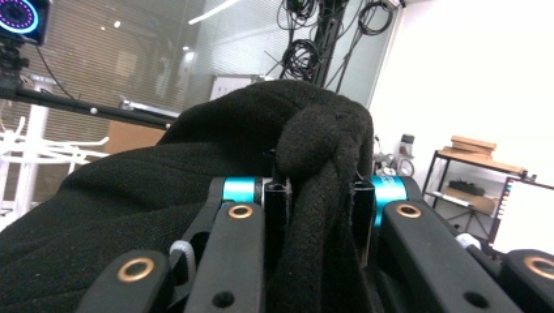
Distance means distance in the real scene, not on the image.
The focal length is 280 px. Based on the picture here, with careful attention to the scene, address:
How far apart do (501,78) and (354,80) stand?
55.62 inches

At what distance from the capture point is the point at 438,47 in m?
3.20

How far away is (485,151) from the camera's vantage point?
99.60 inches

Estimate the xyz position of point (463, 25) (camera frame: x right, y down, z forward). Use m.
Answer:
(2.016, -1.426, 3.037)

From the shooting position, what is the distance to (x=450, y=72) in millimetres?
3053

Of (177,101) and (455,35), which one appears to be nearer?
(177,101)

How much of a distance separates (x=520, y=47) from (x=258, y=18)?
246.1 cm

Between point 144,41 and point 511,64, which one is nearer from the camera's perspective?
point 144,41

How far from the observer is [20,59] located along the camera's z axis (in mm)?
829

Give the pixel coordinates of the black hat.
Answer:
(163, 196)

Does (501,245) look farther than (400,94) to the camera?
No

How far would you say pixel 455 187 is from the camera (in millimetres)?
2759

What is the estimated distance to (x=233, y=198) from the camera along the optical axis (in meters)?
0.09

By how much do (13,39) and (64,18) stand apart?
1525 mm

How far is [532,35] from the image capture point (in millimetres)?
2577

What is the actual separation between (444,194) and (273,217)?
3115mm

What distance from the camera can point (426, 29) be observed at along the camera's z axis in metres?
3.34

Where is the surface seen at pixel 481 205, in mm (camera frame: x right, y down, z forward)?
(1842, 435, 2529)
